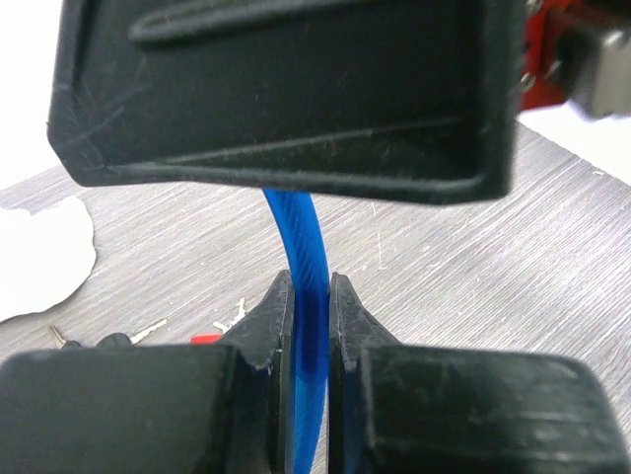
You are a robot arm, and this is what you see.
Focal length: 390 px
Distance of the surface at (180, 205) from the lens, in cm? roughly 44.7 centimetres
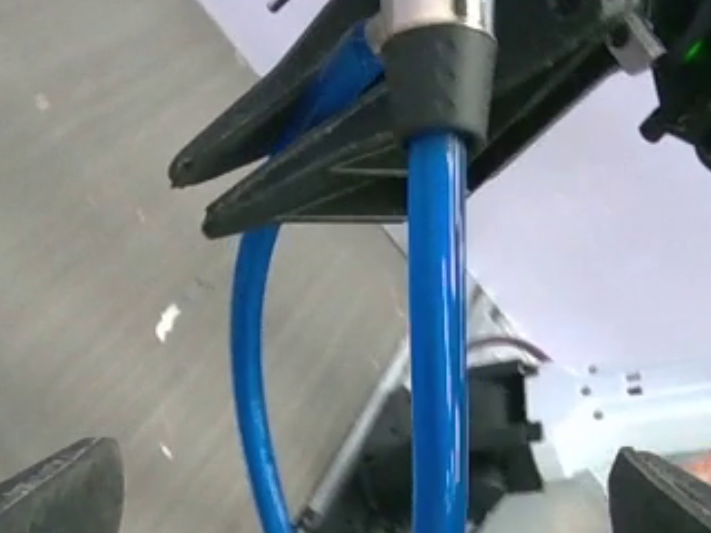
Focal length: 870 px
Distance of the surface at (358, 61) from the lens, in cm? roughly 24.0 centimetres
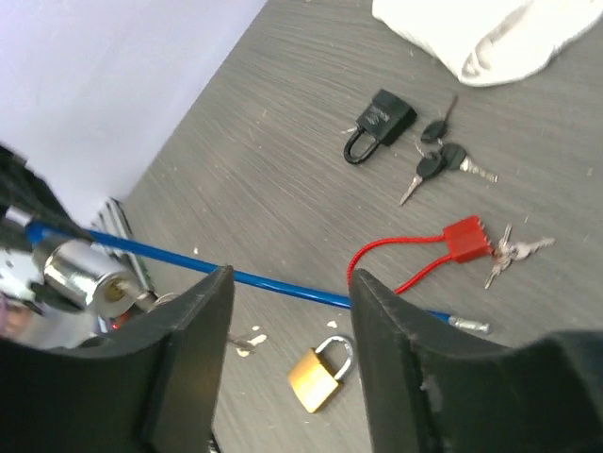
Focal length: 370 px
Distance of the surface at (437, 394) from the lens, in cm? roughly 6.1 centimetres
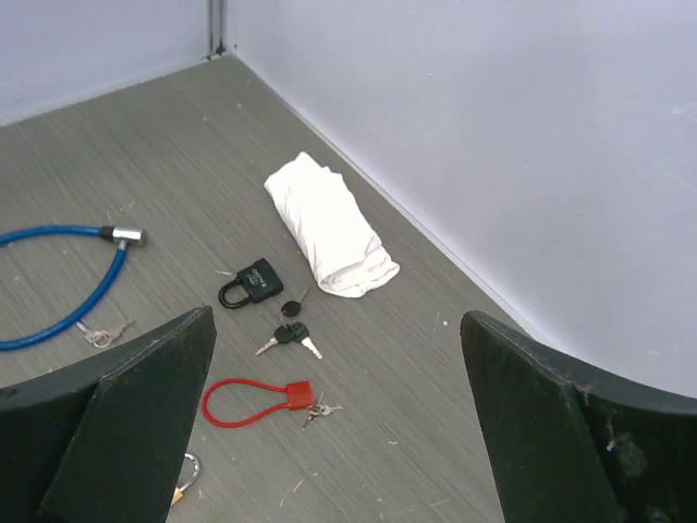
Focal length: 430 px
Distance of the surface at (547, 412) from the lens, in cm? roughly 8.8 centimetres
